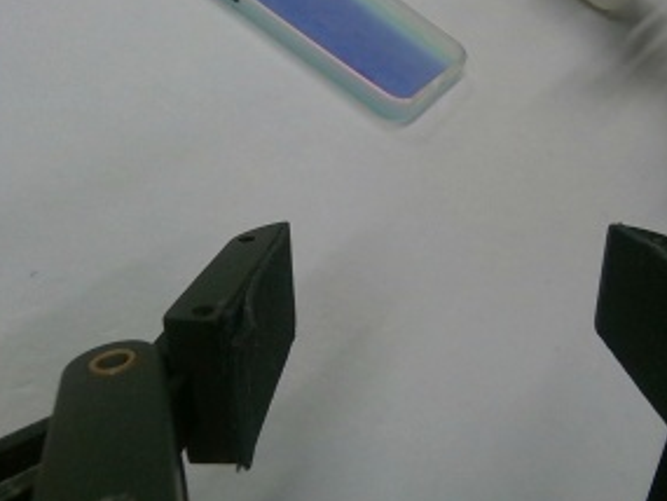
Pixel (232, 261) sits 9.0 cm from the camera.
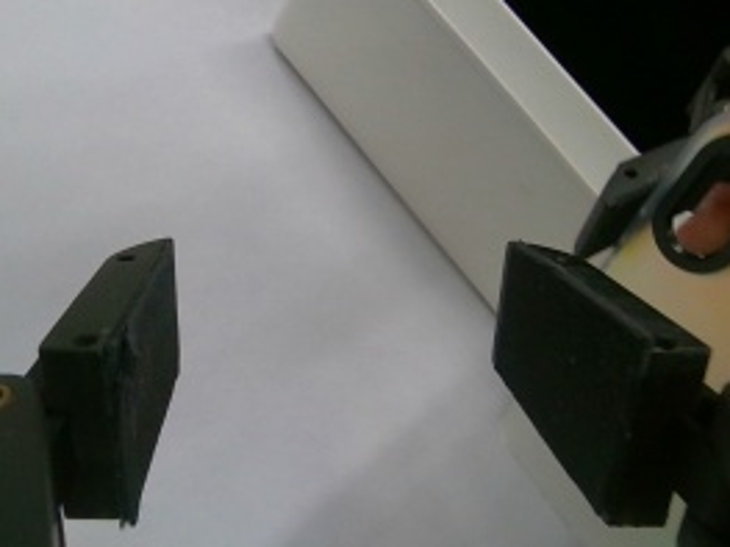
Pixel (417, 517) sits 26.6 cm from the camera.
